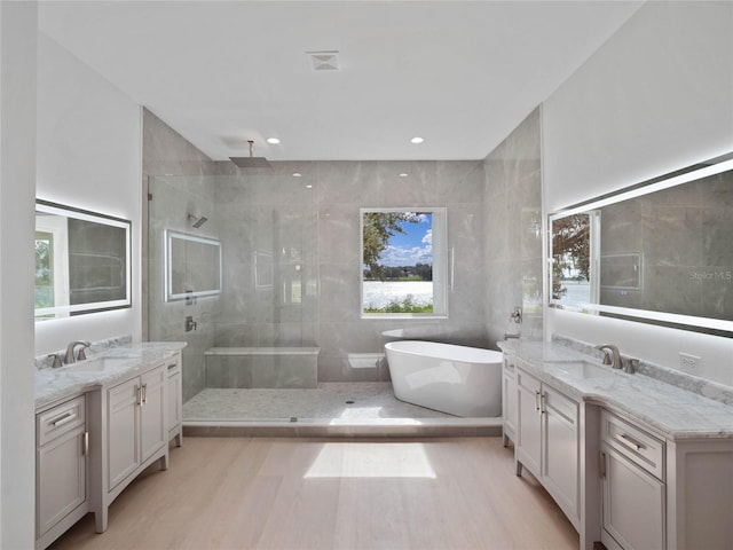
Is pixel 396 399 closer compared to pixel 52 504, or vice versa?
pixel 52 504

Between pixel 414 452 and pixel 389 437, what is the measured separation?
28 cm

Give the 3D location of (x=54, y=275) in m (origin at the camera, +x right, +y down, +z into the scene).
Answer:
(-1.83, 0.00, 2.44)

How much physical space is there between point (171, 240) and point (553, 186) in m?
3.19

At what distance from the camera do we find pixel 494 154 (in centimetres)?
438

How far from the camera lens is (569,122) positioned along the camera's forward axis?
2.87 m

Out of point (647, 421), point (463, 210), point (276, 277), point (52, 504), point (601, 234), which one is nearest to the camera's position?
point (647, 421)

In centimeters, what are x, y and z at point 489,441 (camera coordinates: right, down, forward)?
(97, 131, 327)

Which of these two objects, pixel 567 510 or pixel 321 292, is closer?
pixel 567 510

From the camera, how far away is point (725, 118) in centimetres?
168

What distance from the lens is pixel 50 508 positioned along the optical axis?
188cm

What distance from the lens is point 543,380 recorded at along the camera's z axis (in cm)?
234

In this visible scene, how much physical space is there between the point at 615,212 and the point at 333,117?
2.26 metres

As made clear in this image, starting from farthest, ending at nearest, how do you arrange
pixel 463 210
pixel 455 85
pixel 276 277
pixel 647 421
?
pixel 463 210, pixel 276 277, pixel 455 85, pixel 647 421

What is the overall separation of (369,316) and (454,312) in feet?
3.19

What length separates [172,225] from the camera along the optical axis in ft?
12.1

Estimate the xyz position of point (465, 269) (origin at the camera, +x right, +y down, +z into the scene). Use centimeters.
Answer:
(114, -6, 477)

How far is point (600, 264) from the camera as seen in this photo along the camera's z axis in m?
2.49

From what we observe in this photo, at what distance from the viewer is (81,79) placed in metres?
2.67

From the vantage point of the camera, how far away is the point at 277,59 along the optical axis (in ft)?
8.61

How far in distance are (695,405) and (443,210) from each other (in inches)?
134

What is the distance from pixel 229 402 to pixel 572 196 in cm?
326

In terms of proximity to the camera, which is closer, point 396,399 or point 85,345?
point 85,345
